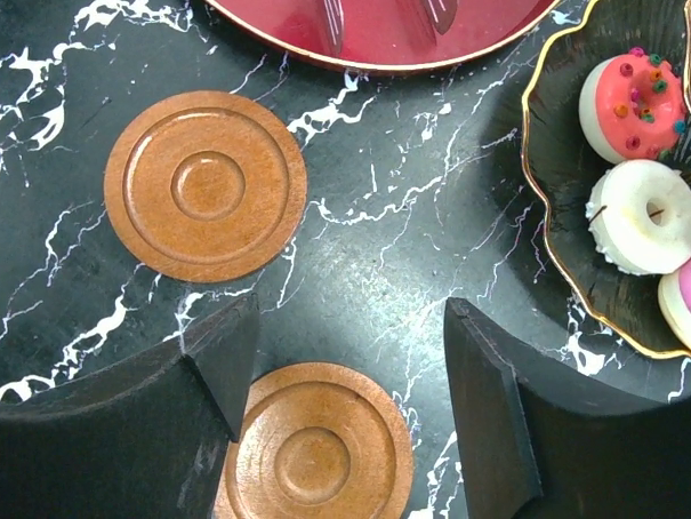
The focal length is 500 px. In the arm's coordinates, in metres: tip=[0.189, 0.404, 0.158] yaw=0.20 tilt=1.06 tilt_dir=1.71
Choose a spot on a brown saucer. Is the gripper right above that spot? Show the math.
Brown saucer: at (207, 169)
Where the gripper would land: (330, 323)
Error right in the image: about -0.070 m
Error up in the image: about 0.086 m
Image right, in the arm's axes = (cos(yaw), sin(yaw)) = (cos(0.20), sin(0.20)) = (0.980, 0.199)
Image up, in the arm's axes = (-sin(yaw), cos(yaw)) = (-0.199, 0.980)
Move = error right * image right + error up * image up = -0.070 * (0.980, 0.199) + 0.086 * (-0.199, 0.980) = (-0.086, 0.070) m
Target = tip + move = (0.189, 0.404) + (-0.086, 0.070) = (0.103, 0.474) m
Length of the move = sqrt((-0.086)^2 + 0.070^2) = 0.111 m
Lined up (within 0.02 m)? 0.111 >= 0.02, so no
